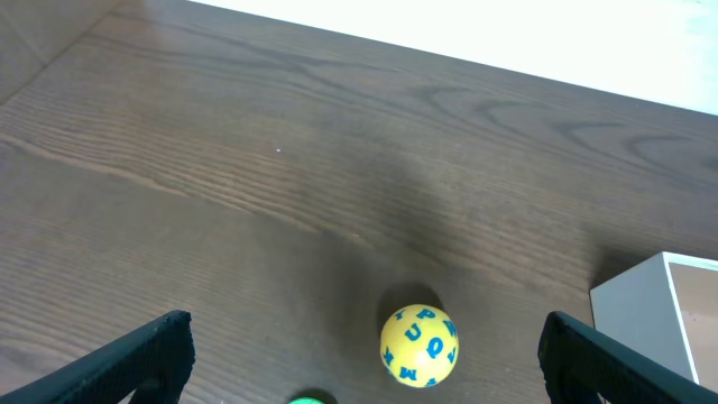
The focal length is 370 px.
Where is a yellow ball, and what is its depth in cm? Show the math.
Position in the image: (420, 337)
Endpoints: (380, 345), (458, 345)
Size in the image = 458 - 380 = 78 px
Physical size ≈ 6.2 cm
Distance from the camera = focal length · physical size / size in the image = 370 · 6.2 / 78 = 29.4 cm
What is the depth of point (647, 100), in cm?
53.3
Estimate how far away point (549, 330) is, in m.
0.095
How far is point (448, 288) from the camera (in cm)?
37.1
